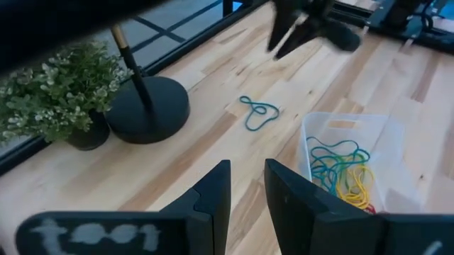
<question>The small potted plant, relative to the gripper: left side or right side? Answer in a sentence.</question>
<answer>Aligning the TCP with the small potted plant requires a shift to the left.</answer>
<question>vertical offset, wrist-cam image, gripper line to the small potted plant
Answer in a sentence.</question>
<answer>In the gripper frame, the small potted plant's up/down displacement from the approach line is 8 millimetres up.</answer>
<question>Estimate the distance from the camera to the small potted plant. Answer in a sentence.</question>
<answer>The depth of the small potted plant is 252 millimetres.</answer>
